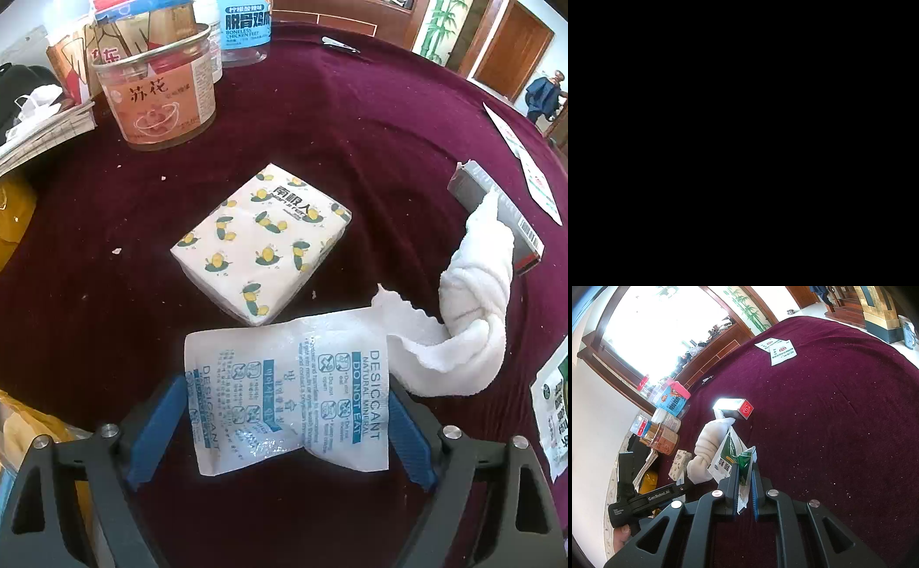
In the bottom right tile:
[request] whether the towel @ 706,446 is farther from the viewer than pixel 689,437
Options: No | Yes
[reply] No
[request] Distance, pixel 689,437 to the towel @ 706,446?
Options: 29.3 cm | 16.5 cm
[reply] 16.5 cm
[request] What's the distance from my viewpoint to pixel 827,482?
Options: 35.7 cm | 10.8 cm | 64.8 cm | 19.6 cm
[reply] 10.8 cm
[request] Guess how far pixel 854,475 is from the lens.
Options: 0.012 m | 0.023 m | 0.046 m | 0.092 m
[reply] 0.092 m
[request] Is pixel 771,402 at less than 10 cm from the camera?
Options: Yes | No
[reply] No
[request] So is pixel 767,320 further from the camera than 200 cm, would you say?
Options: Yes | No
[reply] No
